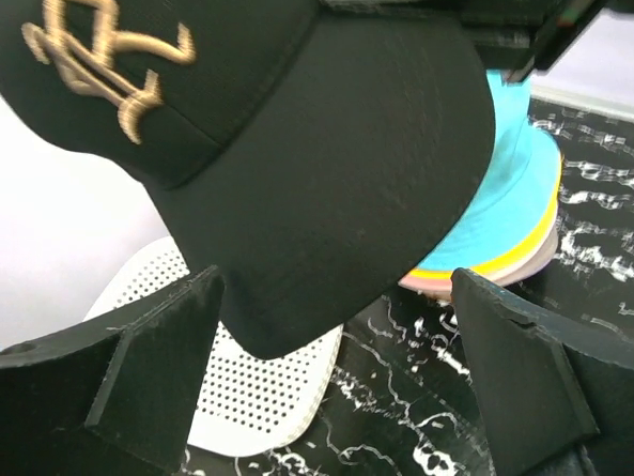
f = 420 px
1. If a cursor that belongs on the gold emblem at pixel (x=87, y=70) sat on the hat at pixel (x=297, y=136) instead, which way would it be off, right or left?
A: left B: right
B
2. Suppose a detector swapped the horizontal pixel positions of the hat at pixel (x=297, y=136) and the gold emblem at pixel (x=87, y=70), with x growing rightward. Would the x-value it gives the gold emblem at pixel (x=87, y=70) be too small or too large?
A: too large B: too small
A
